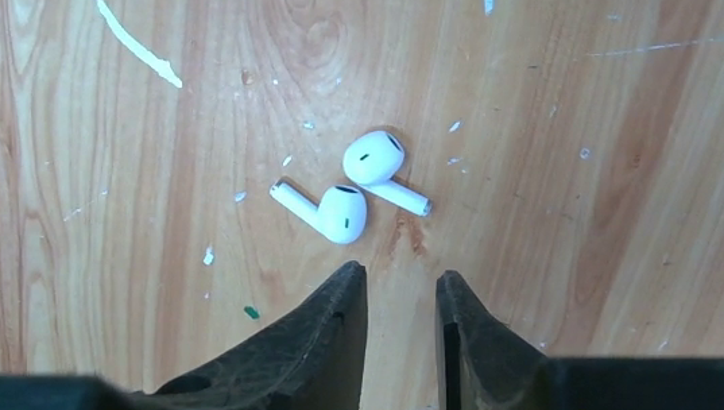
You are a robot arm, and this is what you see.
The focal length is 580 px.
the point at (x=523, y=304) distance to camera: 19.1cm
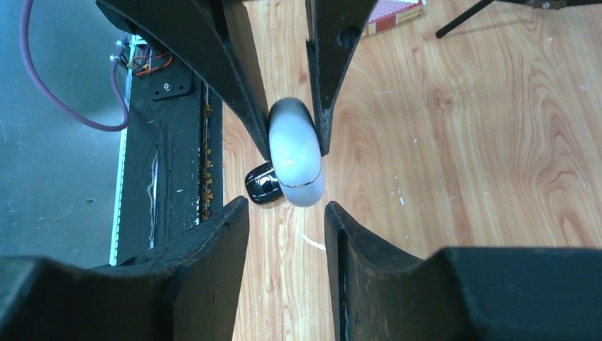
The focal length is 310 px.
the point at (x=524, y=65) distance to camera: 33.5cm
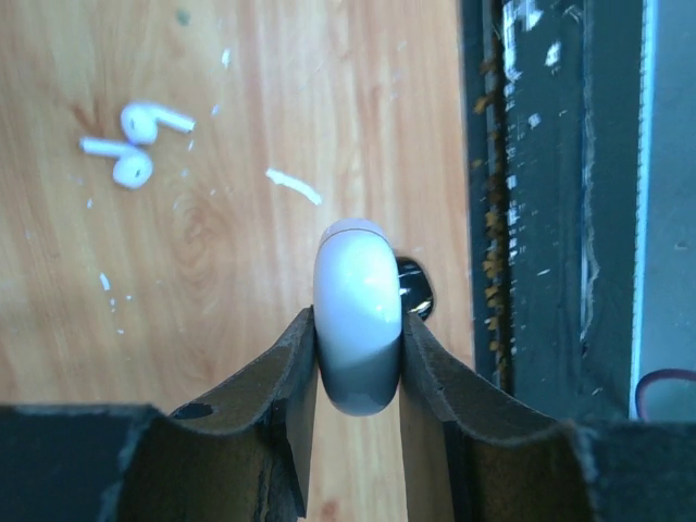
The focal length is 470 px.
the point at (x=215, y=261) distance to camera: 25.1cm
